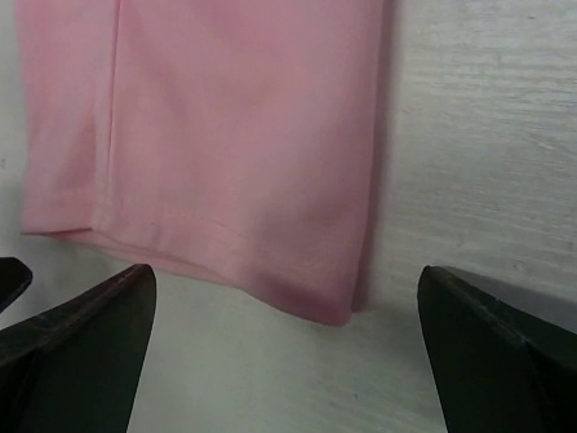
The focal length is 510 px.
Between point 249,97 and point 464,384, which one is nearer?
point 464,384

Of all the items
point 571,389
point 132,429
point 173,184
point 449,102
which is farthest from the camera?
point 132,429

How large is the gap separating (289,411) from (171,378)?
6.9 centimetres

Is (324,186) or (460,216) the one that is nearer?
(460,216)

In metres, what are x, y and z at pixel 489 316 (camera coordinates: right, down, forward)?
(0.040, 0.020, 0.100)

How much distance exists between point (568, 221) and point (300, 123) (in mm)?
86

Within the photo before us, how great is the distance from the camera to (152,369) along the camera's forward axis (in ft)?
0.79

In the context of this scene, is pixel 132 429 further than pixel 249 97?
Yes

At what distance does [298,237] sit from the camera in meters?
0.17

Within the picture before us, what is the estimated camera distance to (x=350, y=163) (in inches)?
6.30

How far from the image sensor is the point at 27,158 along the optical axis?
0.954 feet

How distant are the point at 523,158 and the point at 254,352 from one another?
0.12 meters

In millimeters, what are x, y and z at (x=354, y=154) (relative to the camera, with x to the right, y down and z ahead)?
(21, -19, 159)

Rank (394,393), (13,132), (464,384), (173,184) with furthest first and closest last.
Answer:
(13,132)
(173,184)
(394,393)
(464,384)

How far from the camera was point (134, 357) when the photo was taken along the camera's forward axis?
133 millimetres

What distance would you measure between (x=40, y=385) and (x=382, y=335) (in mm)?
105

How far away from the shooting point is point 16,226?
12.39 inches

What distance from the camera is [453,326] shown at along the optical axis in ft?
0.39

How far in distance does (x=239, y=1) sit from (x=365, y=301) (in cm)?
11.4

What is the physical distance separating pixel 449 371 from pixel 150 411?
0.17 metres

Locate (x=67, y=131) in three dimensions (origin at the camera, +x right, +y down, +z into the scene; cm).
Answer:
(-11.5, -4.4, 26.3)

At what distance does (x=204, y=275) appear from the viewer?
0.21 meters

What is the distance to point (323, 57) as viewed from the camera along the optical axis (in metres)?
0.16
